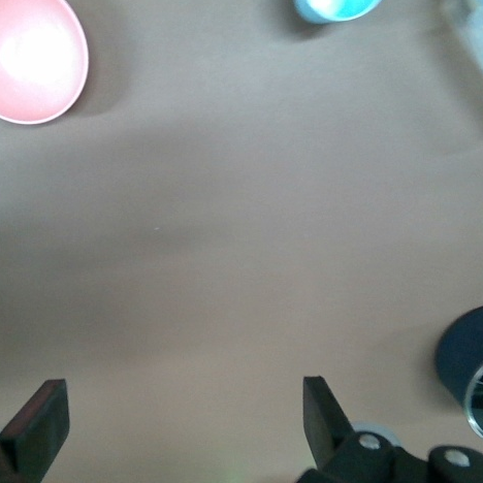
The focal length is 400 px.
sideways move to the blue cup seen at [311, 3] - 10.4 centimeters to the right
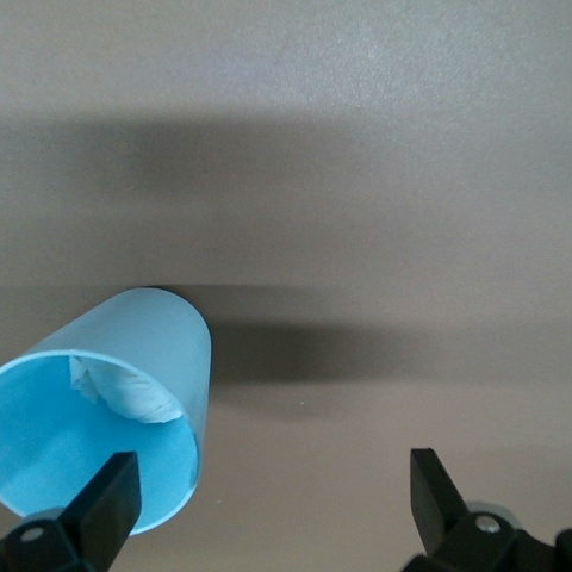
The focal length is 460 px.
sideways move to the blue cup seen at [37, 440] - 9.4 centimeters to the left
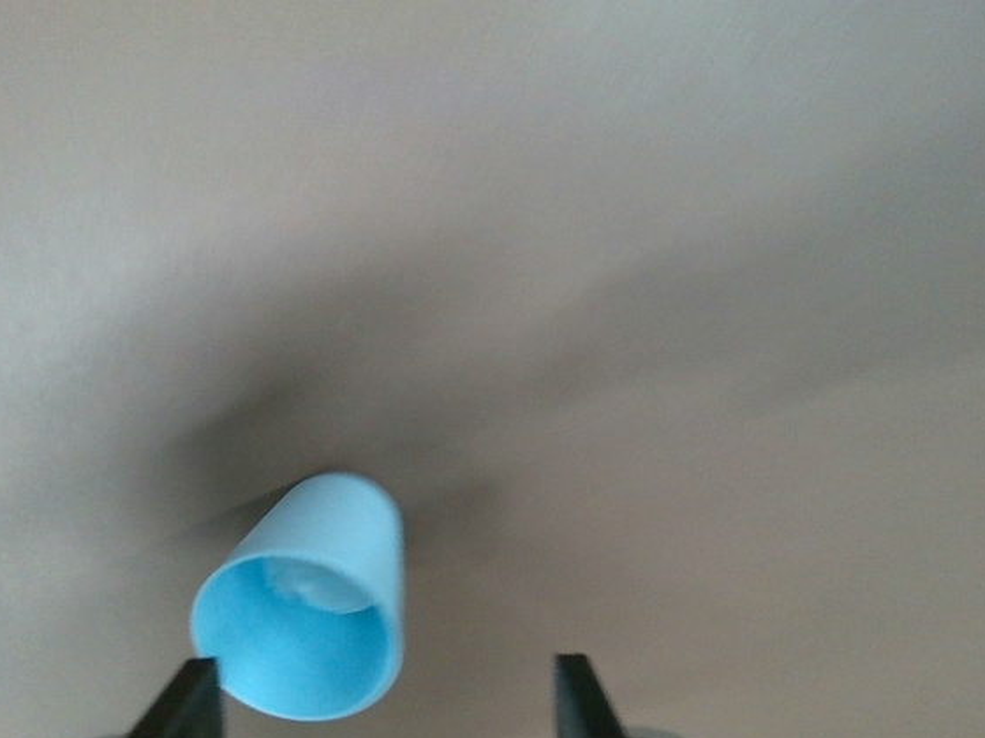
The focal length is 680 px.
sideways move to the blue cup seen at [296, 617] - 4.5 centimeters to the left
